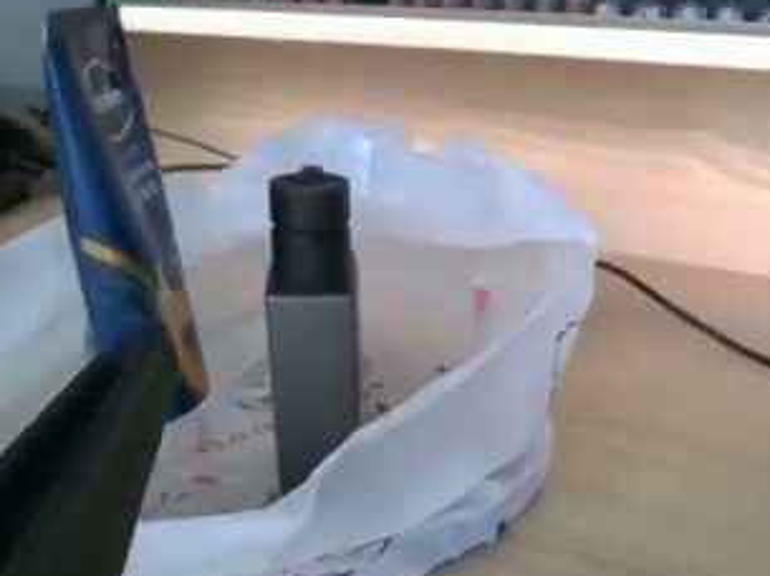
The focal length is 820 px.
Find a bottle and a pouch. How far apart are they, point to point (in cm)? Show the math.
Bottle: pixel (311, 332), depth: about 24.2 cm
Pouch: pixel (122, 180), depth: about 26.5 cm
Offset in the image plane: about 8.3 cm
Depth offset = 26.5 - 24.2 = 2.3 cm
Distance = sqrt(offset in the image plane^2 + depth offset^2) = sqrt(8.3^2 + 2.3^2) = 8.6 cm
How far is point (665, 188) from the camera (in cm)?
58.1
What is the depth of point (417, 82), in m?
0.615
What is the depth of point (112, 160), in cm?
26.1
